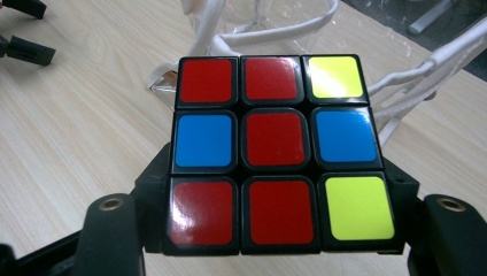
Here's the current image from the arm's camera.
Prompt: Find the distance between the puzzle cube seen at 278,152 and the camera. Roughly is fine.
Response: 6 cm.

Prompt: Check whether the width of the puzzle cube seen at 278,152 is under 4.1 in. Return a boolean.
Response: True

